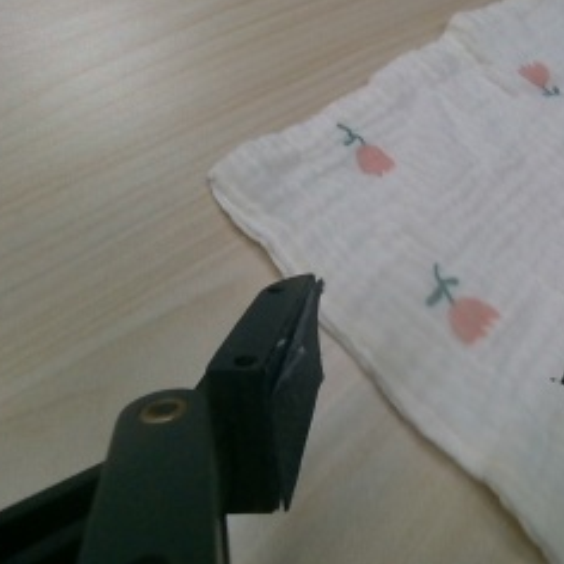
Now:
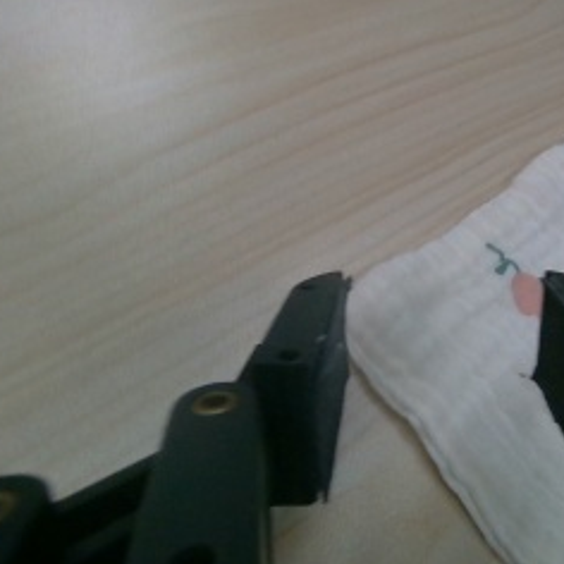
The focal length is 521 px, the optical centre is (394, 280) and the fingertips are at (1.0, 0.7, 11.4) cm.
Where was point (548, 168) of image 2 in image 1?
[400, 67]
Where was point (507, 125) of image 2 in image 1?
[371, 38]
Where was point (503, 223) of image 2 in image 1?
[354, 110]
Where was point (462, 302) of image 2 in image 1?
[313, 166]
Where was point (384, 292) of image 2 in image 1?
[248, 161]
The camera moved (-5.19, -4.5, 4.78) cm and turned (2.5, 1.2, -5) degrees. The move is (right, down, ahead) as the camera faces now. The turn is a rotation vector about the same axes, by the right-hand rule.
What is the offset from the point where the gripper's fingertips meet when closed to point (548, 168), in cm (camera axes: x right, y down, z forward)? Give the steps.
Match in image 1: (400, 67)
Lens distortion: small
Without the rotation = (400, 67) rotated by (-2.5, -1.2, 5) degrees = (406, 94)
Shift in x = 406 − 548 = -142 px
Pixels from centre = 406 − 394 = 12 px
Depth = (focal length × move right − pixels from centre × move ahead) ÷ shift = (521 × (-5.19) − 12 × 4.78) ÷ (-142) = (-2703.99 − 57.36) ÷ (-142) = -2761.35 ÷ (-142) = 19.4 cm
Right of the camera = (x − centre x) × depth ÷ focal length = (548 − 394) × 19.4 ÷ 521 = 5.7 cm
Down from the camera = (y − centre y) × depth ÷ focal length = (168 − 280) × 19.4 ÷ 521 = -4.2 cm
Offset = (right, down, depth) − fingertips = (5.7, -4.2, 19.4) − (1.0, 0.7, 11.4) = (4.7, -4.9, 8.0) cm
If I closed now, would that point be between the fingertips? no
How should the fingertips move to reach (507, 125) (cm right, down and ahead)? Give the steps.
Match in image 1: (371, 38)
Lens distortion: small
Without the rotation = (371, 38) rotated by (-2.5, -1.2, 5) degrees = (380, 63)
Shift in x = 380 − 507 = -127 px
Pixels from centre = 380 − 394 = -14 px
Depth = (focal length × move right − pixels from centre × move ahead) ÷ shift = (521 × (-5.19) − (-14) × 4.78) ÷ (-127) = (-2703.99 − (-66.92)) ÷ (-127) = -2637.07 ÷ (-127) = 20.8 cm
Right of the camera = (x − centre x) × depth ÷ focal length = (507 − 394) × 20.8 ÷ 521 = 4.5 cm
Down from the camera = (y − centre y) × depth ÷ focal length = (125 − 280) × 20.8 ÷ 521 = -6.2 cm
Offset = (right, down, depth) − fingertips = (4.5, -6.2, 20.8) − (1.0, 0.7, 11.4) = (3.5, -6.9, 9.4) cm
If I closed now, would that point be between the fingertips? no
